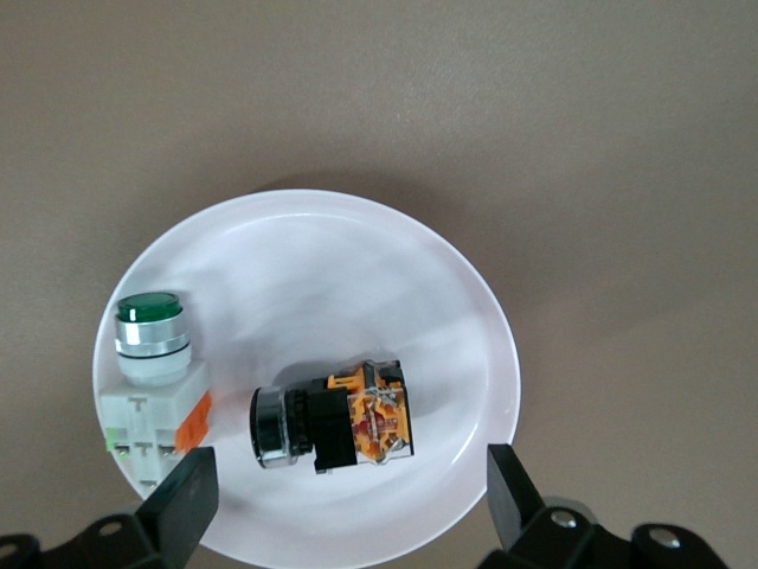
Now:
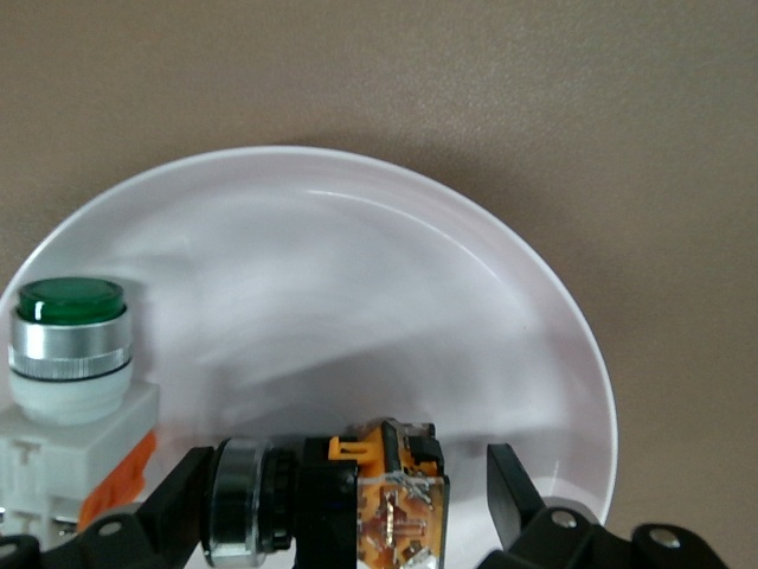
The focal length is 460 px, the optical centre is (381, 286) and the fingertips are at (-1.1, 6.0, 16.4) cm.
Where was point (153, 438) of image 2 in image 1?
[209, 396]
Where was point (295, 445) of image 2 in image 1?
[305, 385]
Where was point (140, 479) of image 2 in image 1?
[205, 424]
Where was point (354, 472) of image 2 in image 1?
[345, 394]
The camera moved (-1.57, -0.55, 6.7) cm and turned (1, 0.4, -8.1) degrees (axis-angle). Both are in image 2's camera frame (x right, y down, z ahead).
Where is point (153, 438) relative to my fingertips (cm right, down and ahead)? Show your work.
Same point in image 1: (209, 396)
Lens distortion: small
With the camera's turn undone = (209, 396) rotated by (-1, -0.4, 8.1) degrees = (190, 379)
Disparity in y = 379 - 438 = -59 px
Pixels from centre = 379 - 286 = 93 px
Depth = (focal length · move down - pixels from centre · move ahead) / disparity = (460 · (-0.55) - 93 · 6.7) / (-59) = (-253 - 623.1) / (-59) = -876.1 / (-59) = 14.8 cm
Right of the camera = (x - centre x) · depth / focal length = (153 - 381) · 14.8 / 460 = -7.3 cm
Down from the camera = (y - centre y) · depth / focal length = (438 - 286) · 14.8 / 460 = 4.9 cm
From the fingertips = (right, down, depth) - fingertips = (-7.3, 4.9, 14.8) - (-1.1, 6.0, 16.4) = (-6.2, -1.1, -1.6) cm
Between the fingers? no
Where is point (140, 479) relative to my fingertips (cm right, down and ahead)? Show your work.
Same point in image 1: (205, 424)
Lens distortion: small
With the camera's turn undone = (205, 424) rotated by (-1, -0.4, 8.1) degrees = (182, 407)
Disparity in y = 407 - 479 = -72 px
Pixels from centre = 407 - 286 = 121 px
Depth = (focal length · move down - pixels from centre · move ahead) / disparity = (460 · (-0.55) - 121 · 6.7) / (-72) = (-253 - 810.7) / (-72) = -1063.7 / (-72) = 14.8 cm
Right of the camera = (x - centre x) · depth / focal length = (140 - 381) · 14.8 / 460 = -7.8 cm
Down from the camera = (y - centre y) · depth / focal length = (479 - 286) · 14.8 / 460 = 6.2 cm
From the fingertips = (right, down, depth) - fingertips = (-7.8, 6.2, 14.8) - (-1.1, 6.0, 16.4) = (-6.7, 0.2, -1.6) cm
Between the fingers? no
